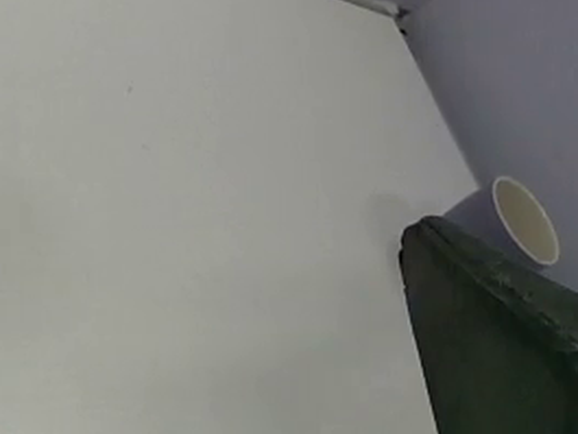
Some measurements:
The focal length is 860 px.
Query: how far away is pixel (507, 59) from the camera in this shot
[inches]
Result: Pixel (507, 59) sits 38.8 in from the camera.
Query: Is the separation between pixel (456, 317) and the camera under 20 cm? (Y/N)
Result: Y
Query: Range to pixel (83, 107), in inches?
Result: Along the camera's viewing axis, pixel (83, 107) is 22.1 in out.
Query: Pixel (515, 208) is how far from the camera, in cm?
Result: Relative to the camera, pixel (515, 208) sits at a depth of 73.1 cm.
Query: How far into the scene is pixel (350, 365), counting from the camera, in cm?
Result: The z-distance from the camera to pixel (350, 365) is 62.2 cm.
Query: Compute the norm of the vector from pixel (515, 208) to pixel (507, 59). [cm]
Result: The segment joining pixel (515, 208) and pixel (507, 59) has a length of 31.2 cm.
